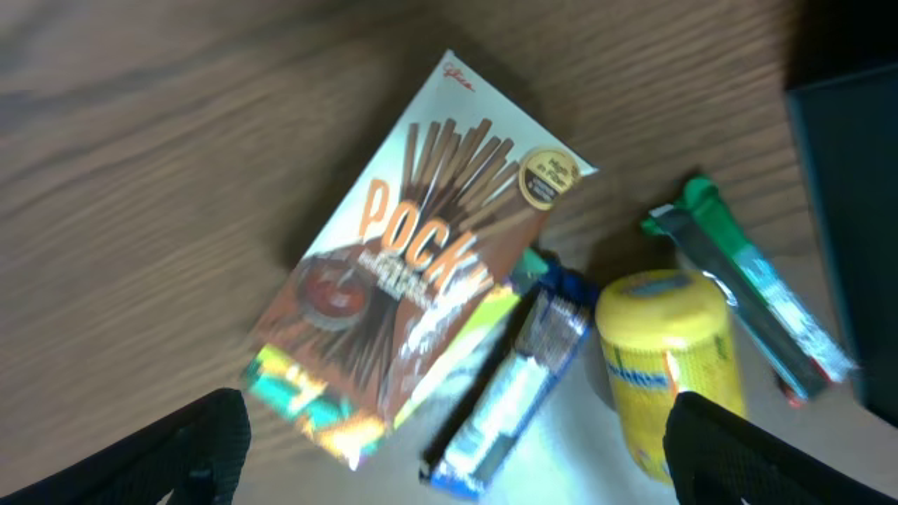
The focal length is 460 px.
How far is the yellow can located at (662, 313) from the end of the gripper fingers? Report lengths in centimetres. Distance is 13.3 centimetres.
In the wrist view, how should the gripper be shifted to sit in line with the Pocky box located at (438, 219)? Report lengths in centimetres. Just 0.5 centimetres left and 0.3 centimetres up.
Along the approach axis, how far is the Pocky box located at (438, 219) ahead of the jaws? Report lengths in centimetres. Looks like 10.0 centimetres.
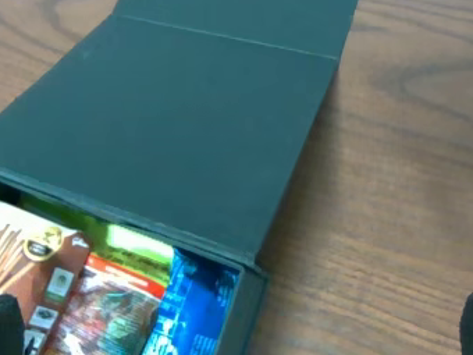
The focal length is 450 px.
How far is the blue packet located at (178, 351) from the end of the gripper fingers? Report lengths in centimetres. Distance is 18.2 centimetres.
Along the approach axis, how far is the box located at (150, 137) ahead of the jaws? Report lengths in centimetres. Looks like 19.7 centimetres.
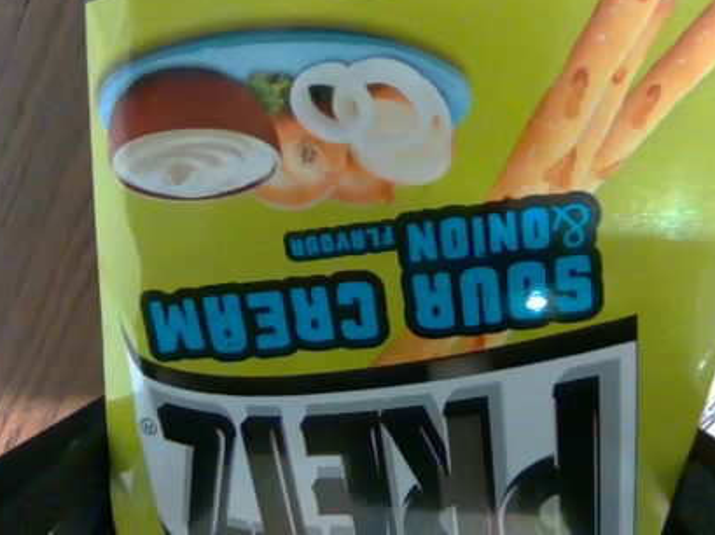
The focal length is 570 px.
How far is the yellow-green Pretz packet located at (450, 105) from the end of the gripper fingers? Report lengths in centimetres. Distance is 5.9 centimetres.
